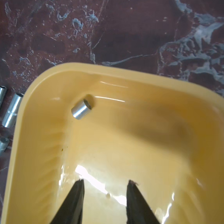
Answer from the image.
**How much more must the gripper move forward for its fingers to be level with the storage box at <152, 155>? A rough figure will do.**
5 centimetres

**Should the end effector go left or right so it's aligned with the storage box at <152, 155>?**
right

